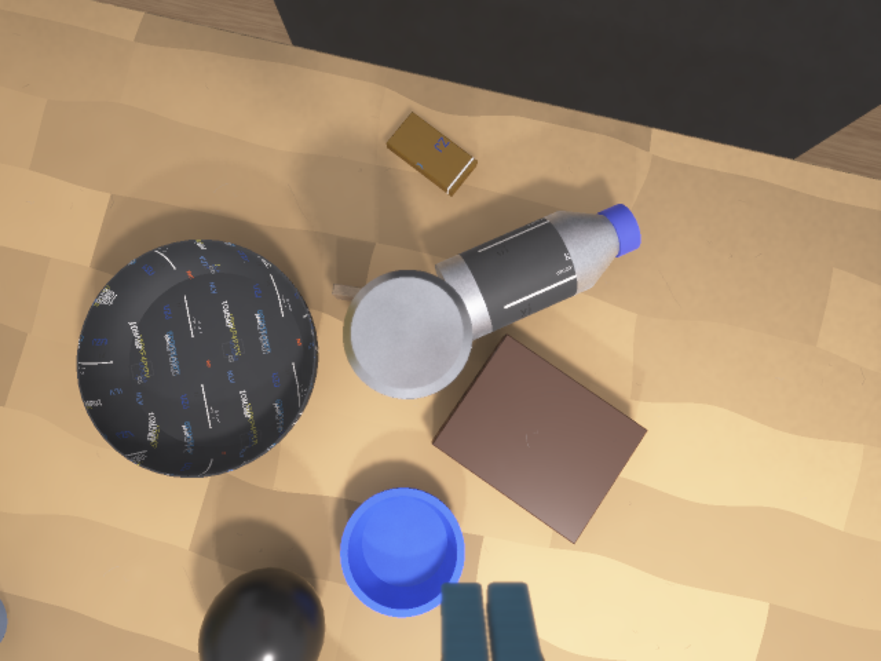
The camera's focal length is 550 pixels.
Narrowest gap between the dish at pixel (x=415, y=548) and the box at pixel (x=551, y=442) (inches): 0.9
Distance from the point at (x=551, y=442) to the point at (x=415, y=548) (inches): 4.2
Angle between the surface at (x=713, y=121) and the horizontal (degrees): 90
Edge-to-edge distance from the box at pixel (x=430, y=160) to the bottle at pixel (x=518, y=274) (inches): 1.8
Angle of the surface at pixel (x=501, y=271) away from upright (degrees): 86
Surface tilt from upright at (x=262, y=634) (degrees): 65
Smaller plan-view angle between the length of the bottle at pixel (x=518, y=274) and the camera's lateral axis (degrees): 24
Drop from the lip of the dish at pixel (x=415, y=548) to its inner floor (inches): 0.8
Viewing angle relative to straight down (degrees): 6
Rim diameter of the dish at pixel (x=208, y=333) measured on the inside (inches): 5.3
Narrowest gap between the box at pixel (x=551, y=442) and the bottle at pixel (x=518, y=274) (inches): 0.2
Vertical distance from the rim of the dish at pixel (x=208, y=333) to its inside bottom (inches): 1.1
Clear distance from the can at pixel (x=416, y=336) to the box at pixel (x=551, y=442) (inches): 0.5
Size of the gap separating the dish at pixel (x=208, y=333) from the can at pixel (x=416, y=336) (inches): 1.2
